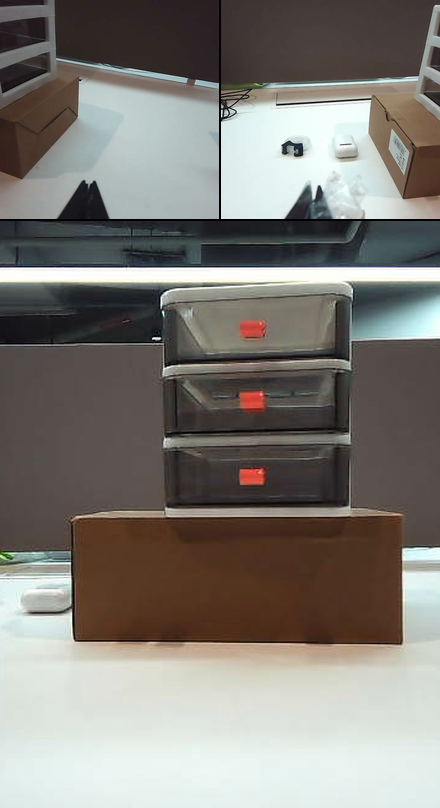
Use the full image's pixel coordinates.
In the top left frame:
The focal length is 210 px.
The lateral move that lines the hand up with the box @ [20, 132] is 10.0 centimeters to the left.
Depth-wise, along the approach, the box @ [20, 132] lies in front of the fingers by 13.3 centimeters.
